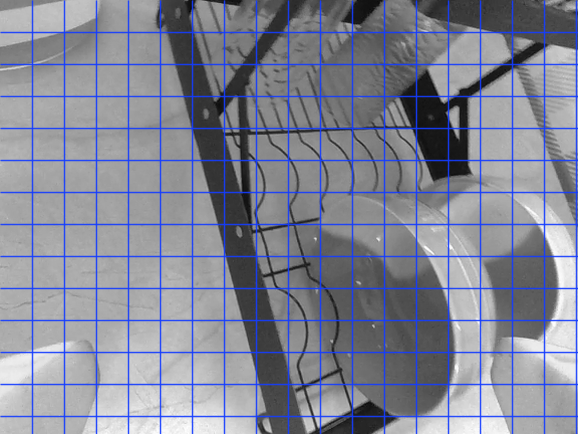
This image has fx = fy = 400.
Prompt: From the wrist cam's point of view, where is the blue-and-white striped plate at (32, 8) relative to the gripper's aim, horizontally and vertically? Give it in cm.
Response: left: 20.4 centimetres, then up: 8.1 centimetres

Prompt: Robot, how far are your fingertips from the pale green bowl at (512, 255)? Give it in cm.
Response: 28.7 centimetres

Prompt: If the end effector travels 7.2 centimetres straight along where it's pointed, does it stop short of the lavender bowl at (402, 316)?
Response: yes

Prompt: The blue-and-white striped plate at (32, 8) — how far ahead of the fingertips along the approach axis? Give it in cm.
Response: 27.9 centimetres

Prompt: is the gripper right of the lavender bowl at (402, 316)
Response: no

